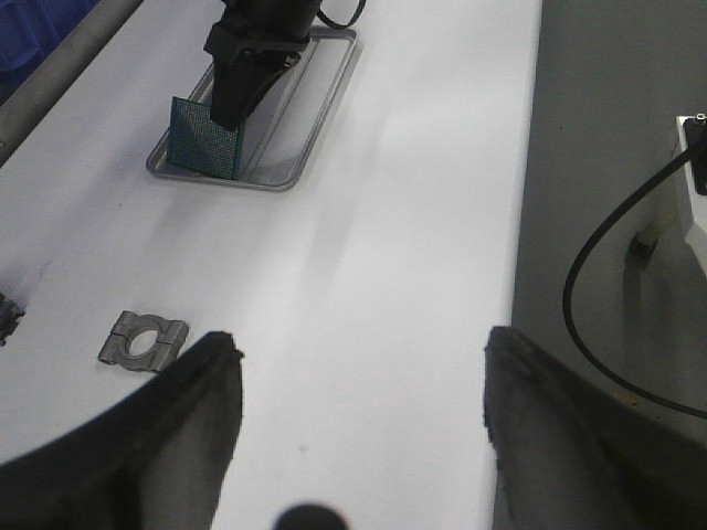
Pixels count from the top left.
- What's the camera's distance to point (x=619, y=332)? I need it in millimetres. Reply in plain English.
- Point (x=619, y=332) sits 1115 millimetres from the camera.
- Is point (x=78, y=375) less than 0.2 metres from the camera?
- no
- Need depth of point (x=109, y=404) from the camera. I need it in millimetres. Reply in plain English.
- Point (x=109, y=404) appears at a camera distance of 364 millimetres.
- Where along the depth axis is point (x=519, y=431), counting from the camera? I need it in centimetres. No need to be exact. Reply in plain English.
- The distance from the camera to point (x=519, y=431) is 10 centimetres.
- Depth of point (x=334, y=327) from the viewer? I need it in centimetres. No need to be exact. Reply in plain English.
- Point (x=334, y=327) lies at roughly 38 centimetres from the camera.
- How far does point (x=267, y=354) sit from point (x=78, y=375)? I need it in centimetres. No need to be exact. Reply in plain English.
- The actual distance between point (x=78, y=375) and point (x=267, y=354) is close to 13 centimetres.
